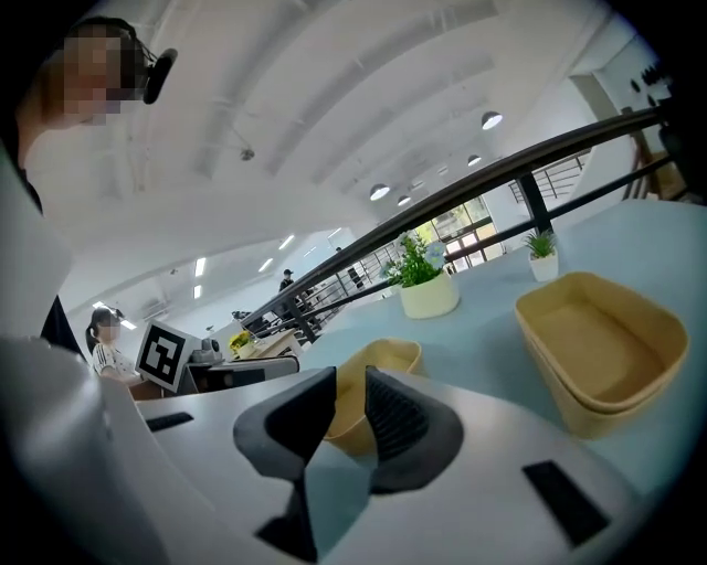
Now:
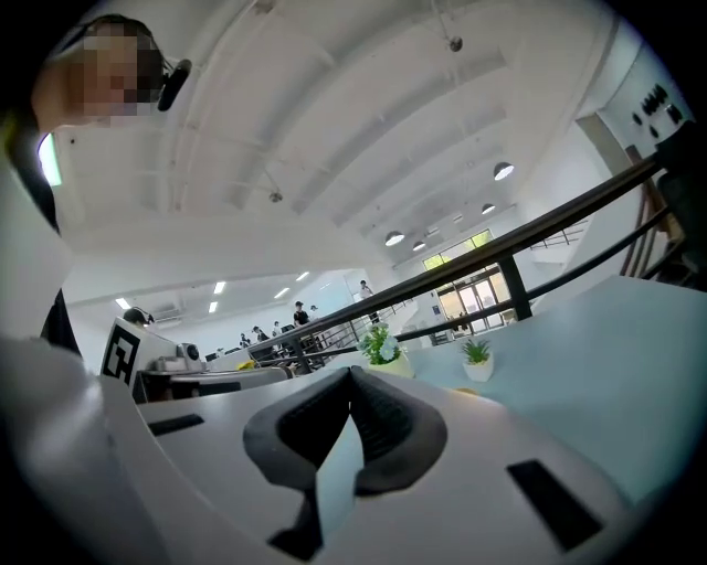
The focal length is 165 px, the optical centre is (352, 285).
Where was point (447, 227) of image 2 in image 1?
[433, 180]
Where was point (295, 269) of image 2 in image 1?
[276, 234]
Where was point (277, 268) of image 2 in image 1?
[258, 234]
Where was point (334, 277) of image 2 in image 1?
[318, 240]
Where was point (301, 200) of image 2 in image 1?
[274, 158]
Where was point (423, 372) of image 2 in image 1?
[468, 291]
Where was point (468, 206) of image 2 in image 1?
[454, 158]
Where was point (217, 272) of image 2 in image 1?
[193, 248]
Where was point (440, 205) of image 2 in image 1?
[424, 157]
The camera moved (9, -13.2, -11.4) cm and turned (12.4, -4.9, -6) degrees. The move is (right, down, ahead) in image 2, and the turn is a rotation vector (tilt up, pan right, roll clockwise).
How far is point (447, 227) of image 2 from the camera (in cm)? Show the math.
Same point in image 1: (433, 180)
Lens distortion: too large to triangulate
Depth ≈ 539.2 cm
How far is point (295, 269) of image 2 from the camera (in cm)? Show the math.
Same point in image 1: (276, 234)
Lens distortion: small
With the camera's turn undone = (276, 234) rotated by (-12.4, 4.9, 6) degrees = (299, 266)
Disparity in x = 299 - 295 = 4 px, too small to triangulate
Depth ≈ 335.8 cm
